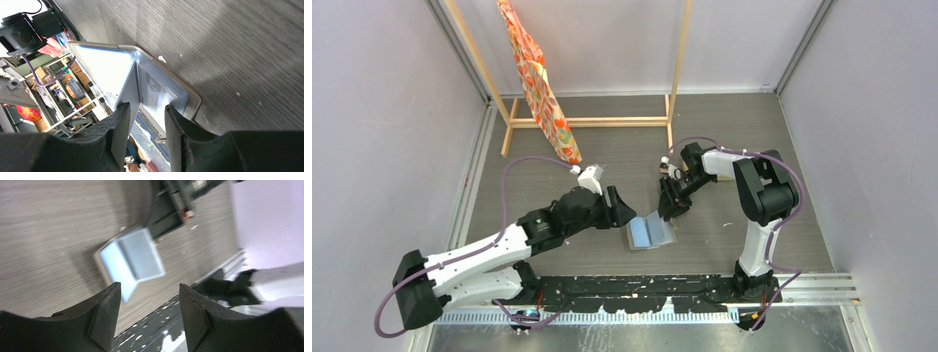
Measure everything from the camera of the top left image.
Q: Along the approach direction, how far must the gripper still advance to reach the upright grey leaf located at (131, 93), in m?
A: 0.022 m
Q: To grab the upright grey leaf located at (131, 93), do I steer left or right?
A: left
